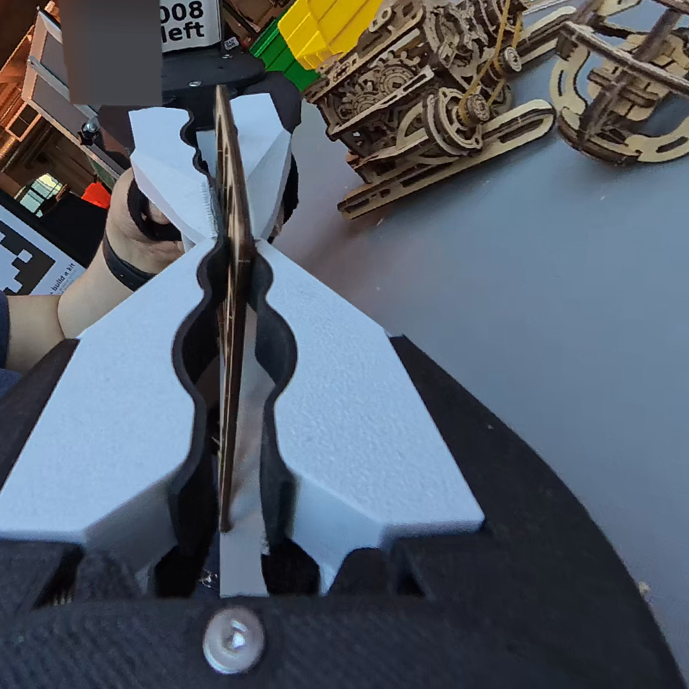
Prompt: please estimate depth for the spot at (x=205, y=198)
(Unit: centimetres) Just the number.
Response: 15.7

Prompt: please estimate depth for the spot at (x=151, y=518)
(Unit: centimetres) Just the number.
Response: 6.7

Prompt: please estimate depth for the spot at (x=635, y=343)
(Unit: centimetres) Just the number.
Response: 15.7

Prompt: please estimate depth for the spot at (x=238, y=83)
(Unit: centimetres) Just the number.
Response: 21.9

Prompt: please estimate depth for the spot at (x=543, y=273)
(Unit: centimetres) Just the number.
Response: 19.6

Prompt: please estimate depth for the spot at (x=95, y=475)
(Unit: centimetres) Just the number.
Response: 6.7

